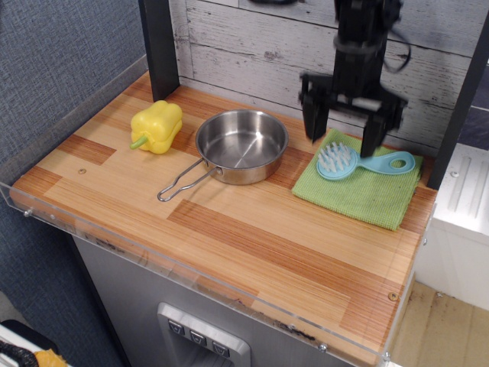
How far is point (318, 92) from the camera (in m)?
0.439
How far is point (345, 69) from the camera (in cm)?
40.0
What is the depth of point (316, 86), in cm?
44.1
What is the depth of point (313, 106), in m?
0.439
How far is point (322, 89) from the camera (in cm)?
44.5
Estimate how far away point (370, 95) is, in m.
0.404
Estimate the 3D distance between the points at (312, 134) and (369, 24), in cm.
12.7
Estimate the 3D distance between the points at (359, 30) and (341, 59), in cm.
3.1
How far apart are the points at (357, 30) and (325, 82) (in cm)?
6.2
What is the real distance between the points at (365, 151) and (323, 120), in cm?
5.6
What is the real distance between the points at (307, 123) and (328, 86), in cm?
4.7
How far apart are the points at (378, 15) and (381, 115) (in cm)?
8.4
